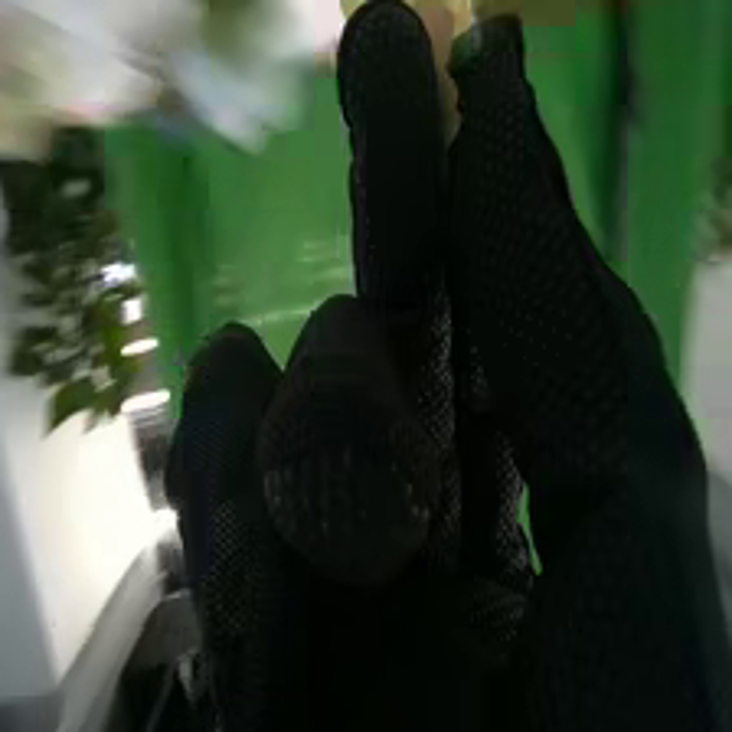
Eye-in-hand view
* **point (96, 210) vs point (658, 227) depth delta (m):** 1.1
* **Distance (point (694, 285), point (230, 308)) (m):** 1.5
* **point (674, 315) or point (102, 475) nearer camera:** point (674, 315)
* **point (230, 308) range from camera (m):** 1.2
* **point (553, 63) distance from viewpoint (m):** 1.2
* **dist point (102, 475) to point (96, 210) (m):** 1.2
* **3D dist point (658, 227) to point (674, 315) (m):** 0.2
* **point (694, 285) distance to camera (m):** 1.2
